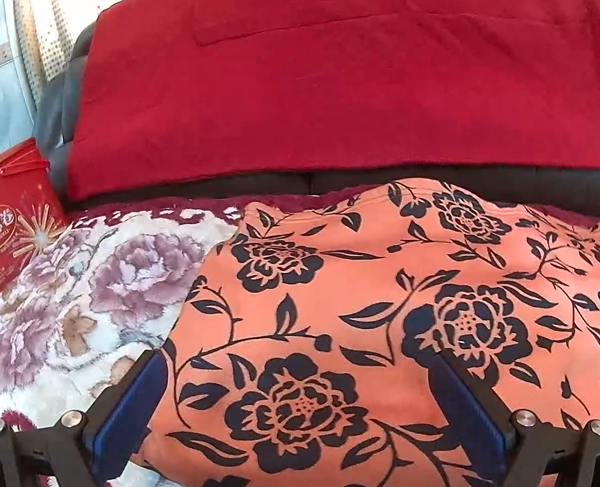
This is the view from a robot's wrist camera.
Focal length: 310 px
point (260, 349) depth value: 0.178 m.
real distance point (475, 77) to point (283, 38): 0.298 m.
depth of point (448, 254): 0.201 m.
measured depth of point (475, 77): 0.342 m.
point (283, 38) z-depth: 0.415 m.
